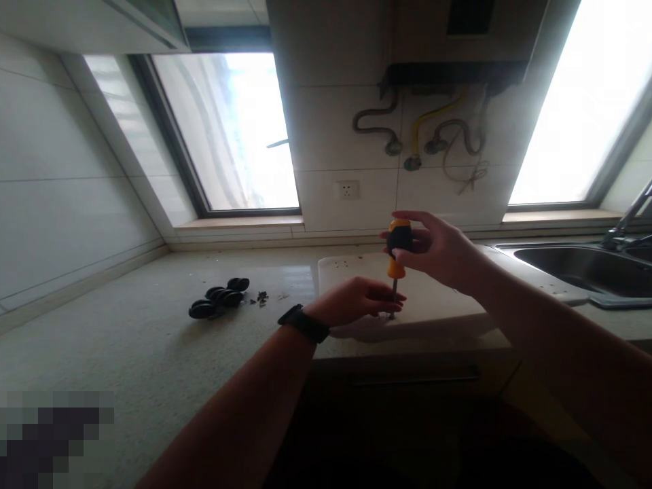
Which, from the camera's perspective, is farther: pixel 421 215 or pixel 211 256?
pixel 211 256

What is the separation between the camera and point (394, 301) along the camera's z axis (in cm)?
30.9

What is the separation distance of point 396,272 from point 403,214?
0.10 meters

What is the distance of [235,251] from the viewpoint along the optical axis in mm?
930

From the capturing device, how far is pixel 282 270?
2.433 feet

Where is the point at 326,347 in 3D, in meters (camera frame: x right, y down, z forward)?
(0.004, 0.249, 0.393)

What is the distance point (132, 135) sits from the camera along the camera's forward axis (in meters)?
0.83

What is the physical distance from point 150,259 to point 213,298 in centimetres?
55.8

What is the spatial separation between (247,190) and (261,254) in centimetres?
92.2

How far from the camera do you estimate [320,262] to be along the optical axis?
548 millimetres

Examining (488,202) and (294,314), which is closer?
(294,314)

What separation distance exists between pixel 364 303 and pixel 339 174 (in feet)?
2.06

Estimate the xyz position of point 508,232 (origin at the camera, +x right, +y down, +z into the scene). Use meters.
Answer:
(0.797, -0.068, 0.835)

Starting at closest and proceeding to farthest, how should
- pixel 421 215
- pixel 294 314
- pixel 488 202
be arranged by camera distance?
pixel 421 215 < pixel 294 314 < pixel 488 202

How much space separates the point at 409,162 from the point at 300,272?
0.62 meters

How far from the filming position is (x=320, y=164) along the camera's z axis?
0.73 m

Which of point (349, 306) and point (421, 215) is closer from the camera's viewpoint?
point (421, 215)

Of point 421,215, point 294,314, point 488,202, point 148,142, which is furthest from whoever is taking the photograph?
point 148,142

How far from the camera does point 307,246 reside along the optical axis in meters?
0.89

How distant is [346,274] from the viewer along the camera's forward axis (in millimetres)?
487

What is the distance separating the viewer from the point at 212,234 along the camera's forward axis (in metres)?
0.98

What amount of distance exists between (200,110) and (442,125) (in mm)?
1078

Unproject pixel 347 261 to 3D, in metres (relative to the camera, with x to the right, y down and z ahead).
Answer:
(0.057, 0.056, 0.538)
